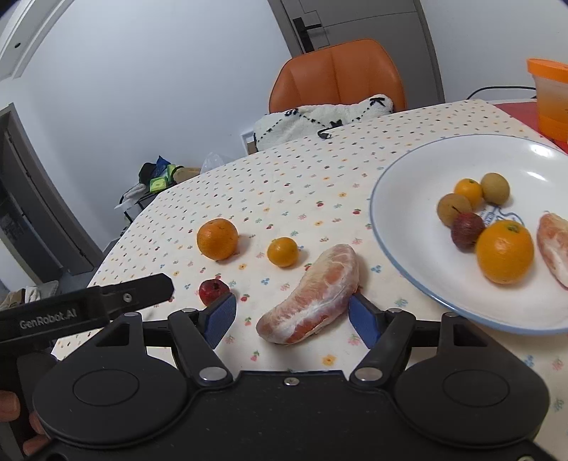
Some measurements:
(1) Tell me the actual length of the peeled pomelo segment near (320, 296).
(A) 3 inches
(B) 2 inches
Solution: (A)
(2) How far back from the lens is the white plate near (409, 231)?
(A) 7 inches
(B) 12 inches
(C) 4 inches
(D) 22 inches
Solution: (A)
